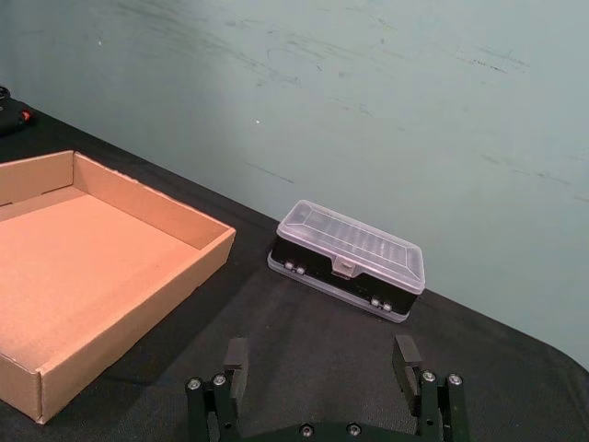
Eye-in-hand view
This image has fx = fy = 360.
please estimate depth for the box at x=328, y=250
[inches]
13.9 in or so.
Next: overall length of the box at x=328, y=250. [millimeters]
About 151 mm, I think.
